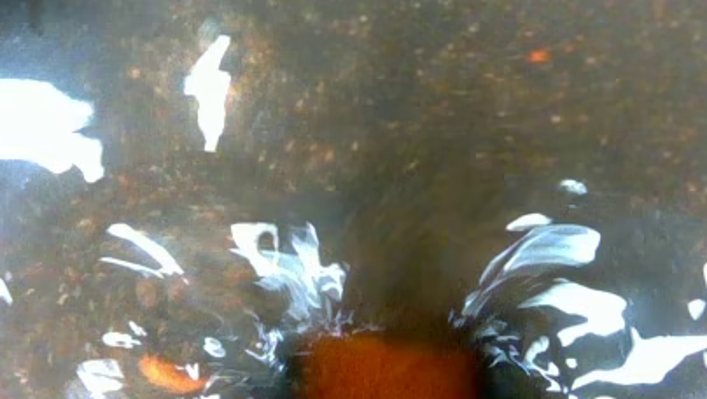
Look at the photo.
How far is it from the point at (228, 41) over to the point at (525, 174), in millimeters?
Roughly 51 mm

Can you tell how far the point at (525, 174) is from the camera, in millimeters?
Roughly 91 mm

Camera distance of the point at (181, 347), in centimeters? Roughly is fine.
Roughly 10 cm

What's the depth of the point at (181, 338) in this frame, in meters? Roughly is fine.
Roughly 0.10 m

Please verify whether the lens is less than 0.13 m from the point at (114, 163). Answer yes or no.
Yes

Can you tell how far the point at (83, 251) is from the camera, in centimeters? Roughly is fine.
Roughly 10 cm

